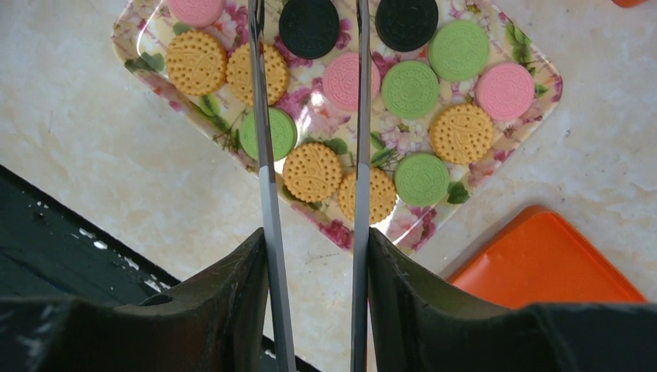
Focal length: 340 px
Would a block dropped immediately to the image-left of the black cookie located at (x=308, y=27) crowd the space between the black cookie located at (x=308, y=27) and the cookies located at (x=409, y=89)? -> No
Which is horizontally closer to the image's left edge, the black cookie located at (x=308, y=27) or the cookies located at (x=409, y=89)? -> The black cookie
